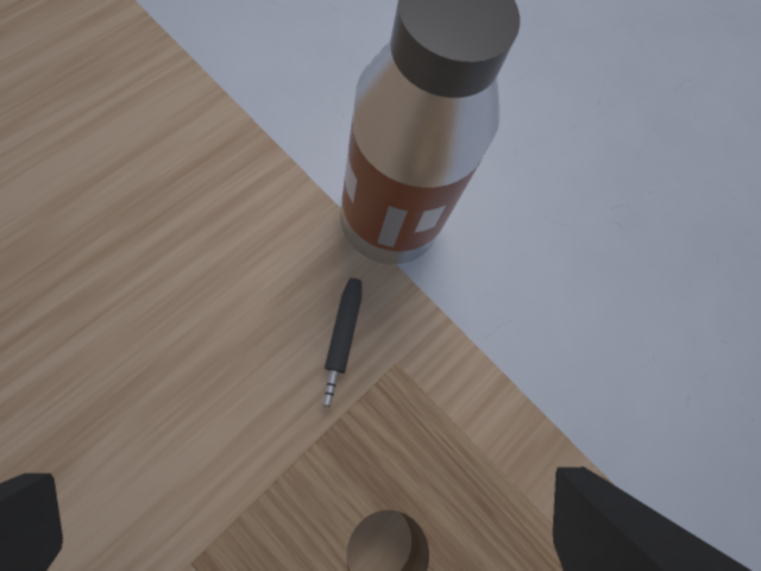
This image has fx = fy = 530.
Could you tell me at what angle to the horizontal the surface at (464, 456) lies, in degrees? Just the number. 0
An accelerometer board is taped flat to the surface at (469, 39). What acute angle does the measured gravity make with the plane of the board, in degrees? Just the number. 90
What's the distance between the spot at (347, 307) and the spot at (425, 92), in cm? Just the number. 9.7
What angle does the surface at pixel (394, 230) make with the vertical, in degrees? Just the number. 0
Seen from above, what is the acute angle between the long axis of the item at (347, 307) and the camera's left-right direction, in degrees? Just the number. 79
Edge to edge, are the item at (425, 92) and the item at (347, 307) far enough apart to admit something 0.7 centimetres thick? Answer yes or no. Yes.
